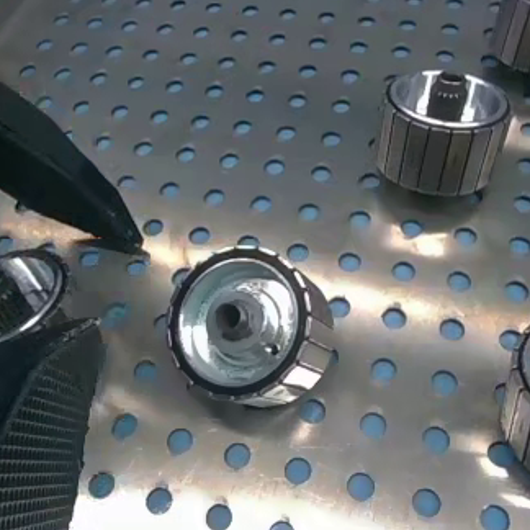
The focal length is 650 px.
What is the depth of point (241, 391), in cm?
15.1
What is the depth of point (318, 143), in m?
0.223
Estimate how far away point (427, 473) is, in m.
0.159
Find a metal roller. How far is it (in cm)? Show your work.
Location: (445, 118)
Edge pixels: (434, 193), (453, 72)
Size in pixels = sqrt((453 - 434)**2 + (193 - 72)**2) = 122 px
Actual size ~ 3.6 cm
Depth = focal length * actual size / size in pixels = 650 * 3.6 / 122 = 19.2 cm
